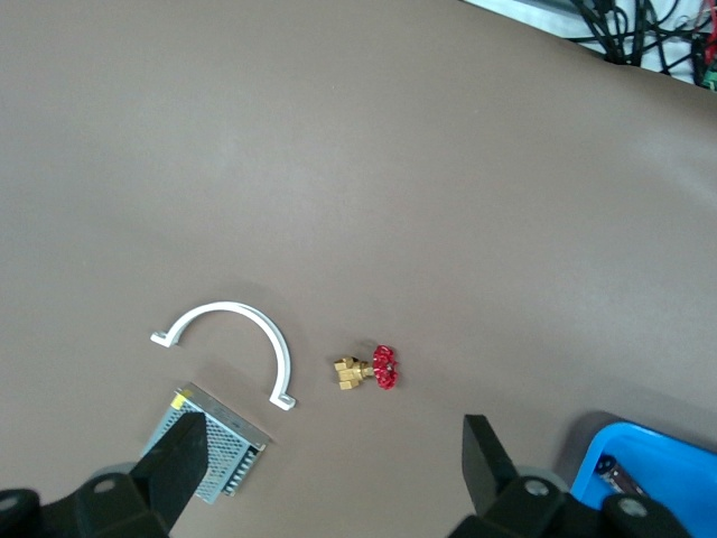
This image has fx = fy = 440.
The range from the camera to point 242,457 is 540 millimeters.
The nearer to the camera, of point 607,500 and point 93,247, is point 607,500.
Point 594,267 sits 516 millimeters from the camera.
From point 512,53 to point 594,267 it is 273 millimeters.
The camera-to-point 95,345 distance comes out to 581 millimeters.
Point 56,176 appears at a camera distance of 573 millimeters.
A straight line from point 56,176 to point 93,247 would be 106 millimeters long.
